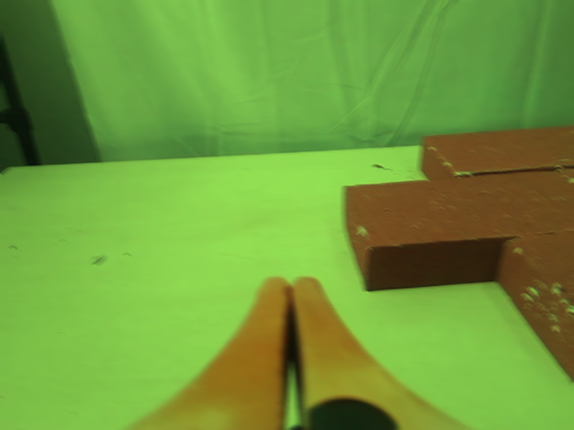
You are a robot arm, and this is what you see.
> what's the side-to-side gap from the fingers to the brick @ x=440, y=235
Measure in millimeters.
right: 136
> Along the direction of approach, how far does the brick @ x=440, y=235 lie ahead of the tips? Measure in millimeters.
257
